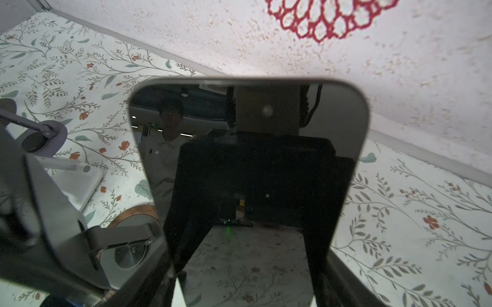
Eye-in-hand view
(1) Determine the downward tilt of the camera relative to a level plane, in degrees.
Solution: 64
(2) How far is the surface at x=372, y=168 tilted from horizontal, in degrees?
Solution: 0
